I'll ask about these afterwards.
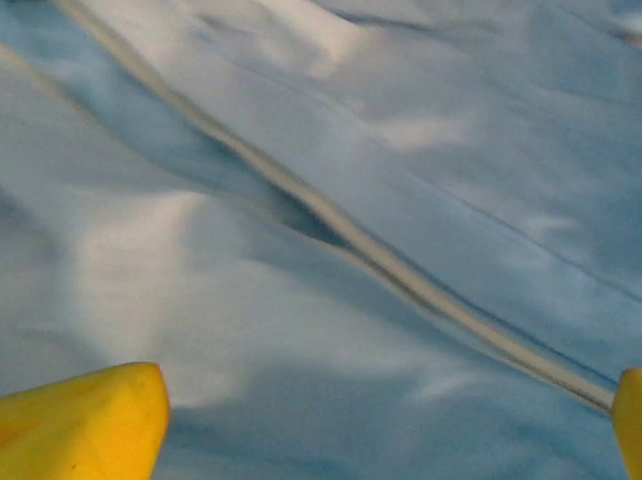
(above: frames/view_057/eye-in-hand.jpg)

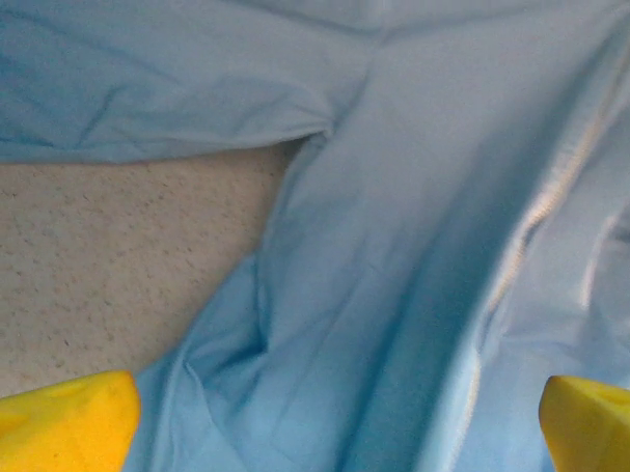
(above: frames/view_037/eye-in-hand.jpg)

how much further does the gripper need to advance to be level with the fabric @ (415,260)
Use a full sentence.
Ignoring sideways offset, the fabric @ (415,260) is ahead of the fingertips along the gripper's axis by 22.7 centimetres.
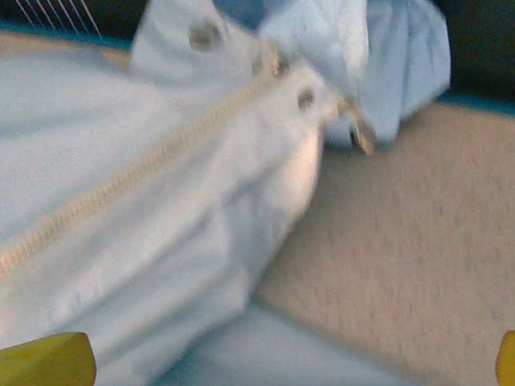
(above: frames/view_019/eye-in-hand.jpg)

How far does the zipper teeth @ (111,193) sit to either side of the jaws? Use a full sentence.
I need to move sideways to line up with the zipper teeth @ (111,193), and the move is 10.8 centimetres to the left.
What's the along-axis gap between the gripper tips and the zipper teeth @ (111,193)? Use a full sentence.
Looking down the gripper's axis, the fingertips are behind the zipper teeth @ (111,193) by 15.1 centimetres.
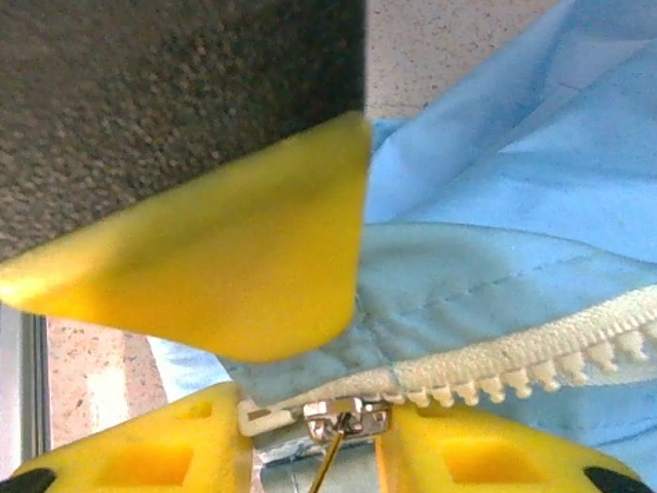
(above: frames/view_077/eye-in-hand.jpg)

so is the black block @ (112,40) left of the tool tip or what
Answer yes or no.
yes
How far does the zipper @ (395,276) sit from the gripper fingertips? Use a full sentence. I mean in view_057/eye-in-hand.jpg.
The distance from the fingertips to the zipper @ (395,276) is 13.1 centimetres.
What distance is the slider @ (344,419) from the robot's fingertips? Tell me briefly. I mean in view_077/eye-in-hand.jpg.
The slider @ (344,419) lies roughly 1.5 centimetres from the fingertips.
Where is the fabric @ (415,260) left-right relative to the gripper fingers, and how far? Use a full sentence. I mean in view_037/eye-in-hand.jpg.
The side-to-side move that centers the gripper on the fabric @ (415,260) is 6.4 centimetres to the right.
